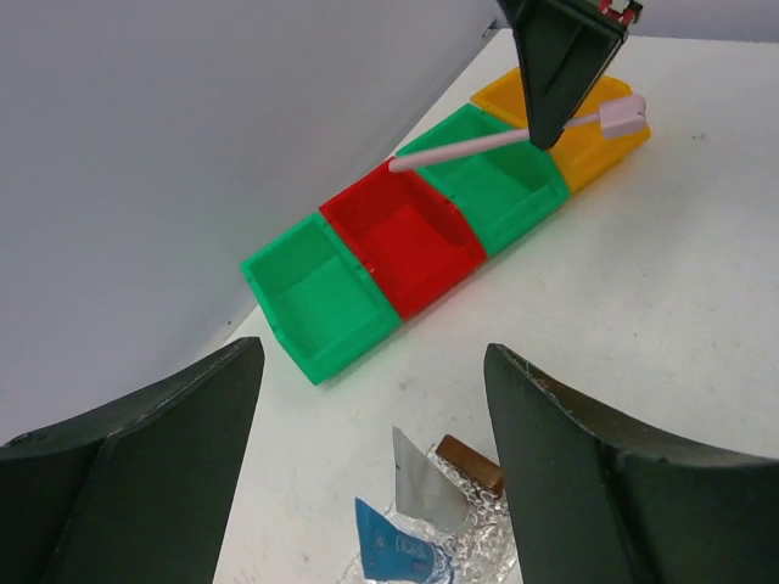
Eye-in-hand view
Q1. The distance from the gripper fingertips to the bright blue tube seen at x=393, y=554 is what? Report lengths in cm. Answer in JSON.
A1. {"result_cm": 21.1}

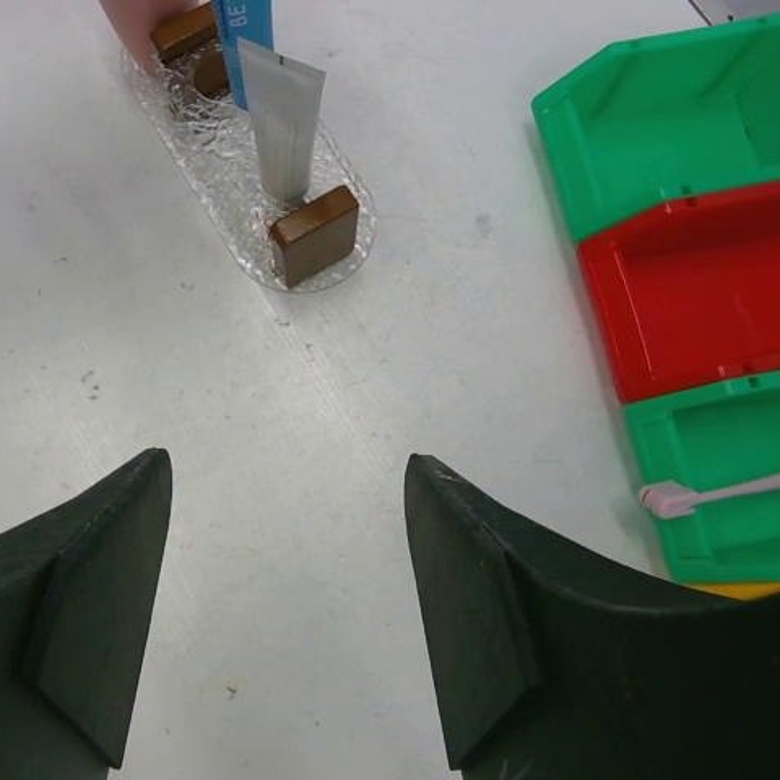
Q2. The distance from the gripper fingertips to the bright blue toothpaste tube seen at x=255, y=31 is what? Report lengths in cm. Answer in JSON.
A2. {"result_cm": 30.0}

